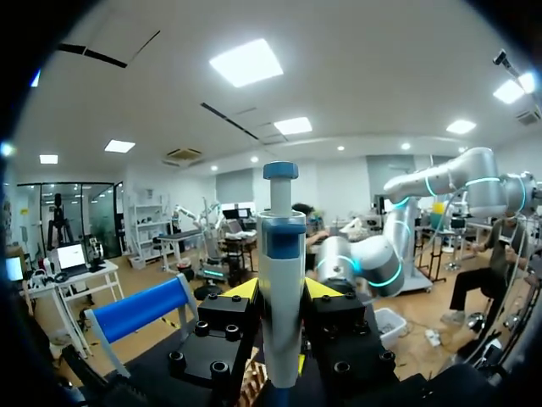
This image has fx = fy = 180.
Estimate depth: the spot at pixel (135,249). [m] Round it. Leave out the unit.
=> 3.4
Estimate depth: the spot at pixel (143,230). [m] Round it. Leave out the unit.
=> 3.6
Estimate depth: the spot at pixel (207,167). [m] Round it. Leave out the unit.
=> 5.0
